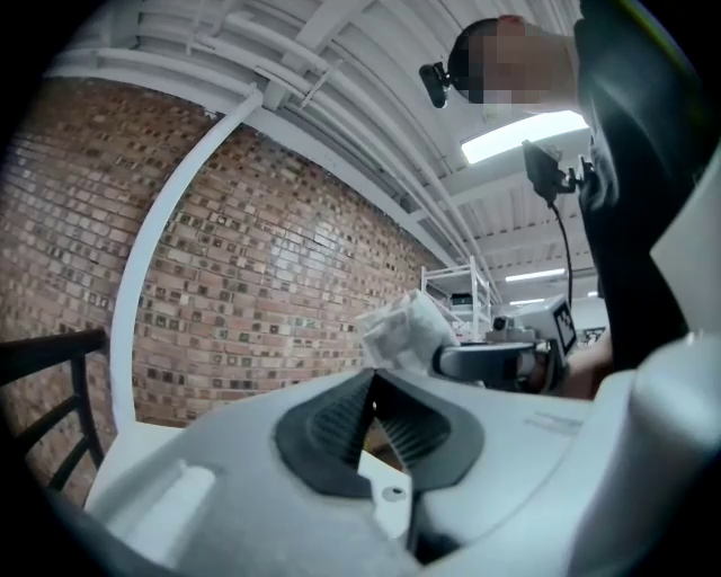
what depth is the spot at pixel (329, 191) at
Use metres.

1.192 m

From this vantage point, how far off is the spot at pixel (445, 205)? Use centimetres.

173.2 cm

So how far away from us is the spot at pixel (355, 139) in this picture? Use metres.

1.069 m

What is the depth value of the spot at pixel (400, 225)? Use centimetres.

182.6 cm

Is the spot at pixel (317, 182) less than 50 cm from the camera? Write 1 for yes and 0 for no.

0

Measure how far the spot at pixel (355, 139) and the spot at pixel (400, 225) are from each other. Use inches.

39.5 in

